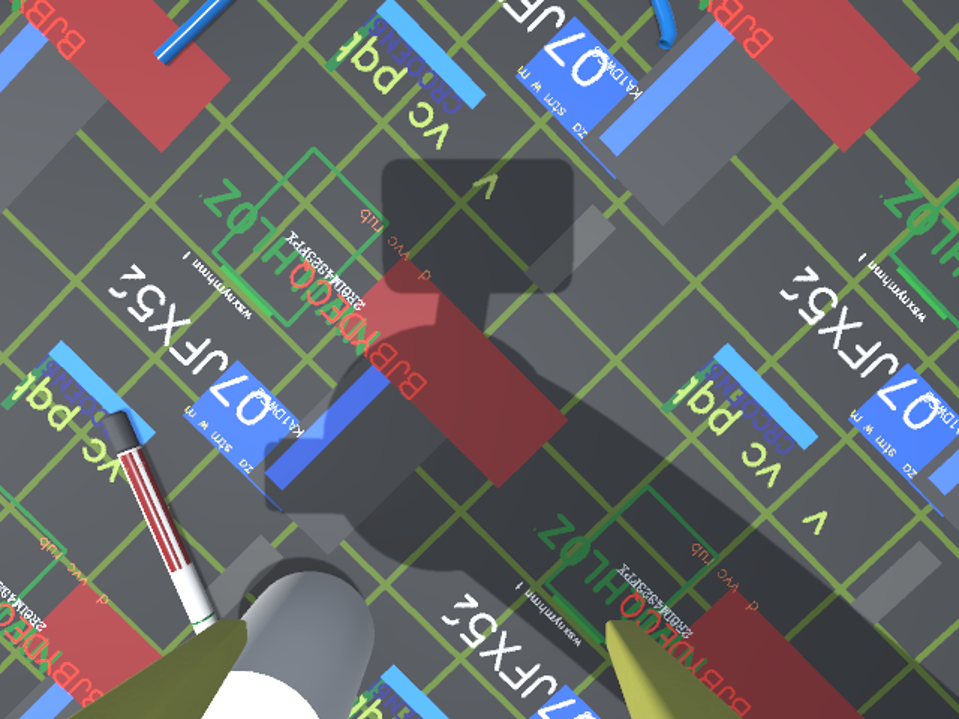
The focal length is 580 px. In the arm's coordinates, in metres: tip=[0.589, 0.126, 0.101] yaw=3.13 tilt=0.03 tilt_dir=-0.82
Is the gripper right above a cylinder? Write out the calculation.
Cylinder: pixel (300, 652)
Spot straight below the gripper: (449, 516)
Gap right in the picture ≈ -0.036 m
Gap up in the picture ≈ -0.021 m
Picture right, in the arm's axes = (cos(yaw), sin(yaw)) = (cos(3.13), sin(3.13)) = (-1.000, 0.012)
Picture up, in the arm's axes = (-sin(yaw), cos(yaw)) = (-0.012, -1.000)
Move = gap right × picture right + gap up × picture up = -0.036 × (-1.000, 0.012) + (-0.021) × (-0.012, -1.000) = (0.036, 0.021) m
Target = tip + move = (0.589, 0.126) + (0.036, 0.021) = (0.625, 0.147) m
Length of the move = √(0.036² + 0.021²) = 0.042 m
Lined up (within 0.02 m)? 0.042 ≥ 0.02, so no
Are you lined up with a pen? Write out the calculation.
Pen: pixel (159, 520)
Spot straight below the gripper: (449, 516)
Gap right in the picture ≈ -0.093 m
Gap up in the picture ≈ 0.000 m
Picture right, in the arm's axes = (cos(yaw), sin(yaw)) = (cos(3.13), sin(3.13)) = (-1.000, 0.012)
Picture up, in the arm's axes = (-sin(yaw), cos(yaw)) = (-0.012, -1.000)
Move = gap right × picture right + gap up × picture up = -0.093 × (-1.000, 0.012) + 0.000 × (-0.012, -1.000) = (0.093, -0.001) m
Target = tip + move = (0.589, 0.126) + (0.093, -0.001) = (0.682, 0.125) m
Length of the move = √(0.093² + (-0.001)²) = 0.093 m
Lined up (within 0.02 m)? 0.093 ≥ 0.02, so no
